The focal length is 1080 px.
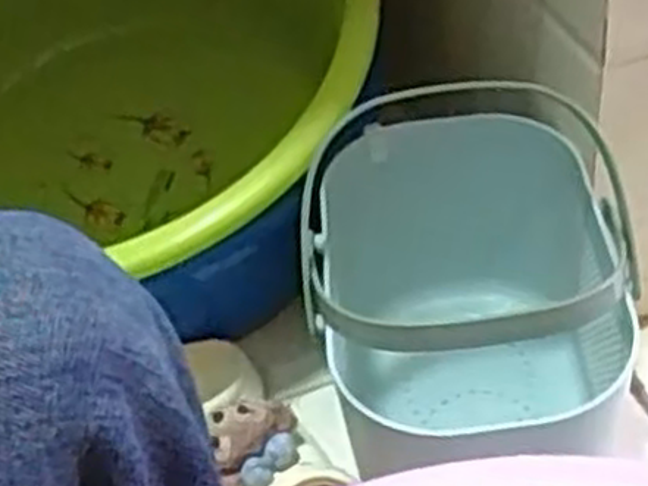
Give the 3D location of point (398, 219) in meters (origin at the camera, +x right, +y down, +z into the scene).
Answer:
(0.063, -0.019, 0.883)

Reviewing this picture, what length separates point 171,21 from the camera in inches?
39.02

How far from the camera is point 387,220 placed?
88.6cm

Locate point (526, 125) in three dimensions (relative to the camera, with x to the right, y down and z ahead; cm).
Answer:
(15.1, -8.7, 78.7)

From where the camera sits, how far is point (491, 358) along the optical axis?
0.83 m

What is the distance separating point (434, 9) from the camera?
0.82m

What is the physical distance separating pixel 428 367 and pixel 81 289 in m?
0.54

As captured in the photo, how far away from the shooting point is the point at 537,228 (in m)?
0.86

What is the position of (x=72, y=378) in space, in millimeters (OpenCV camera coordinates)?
(-72, 39, 326)

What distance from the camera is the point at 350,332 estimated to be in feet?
2.06

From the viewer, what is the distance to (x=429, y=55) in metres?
0.83

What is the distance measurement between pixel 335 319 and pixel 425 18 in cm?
29.9

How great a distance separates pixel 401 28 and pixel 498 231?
18.0cm

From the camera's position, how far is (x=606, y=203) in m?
0.73

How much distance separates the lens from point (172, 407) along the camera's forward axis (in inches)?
14.24
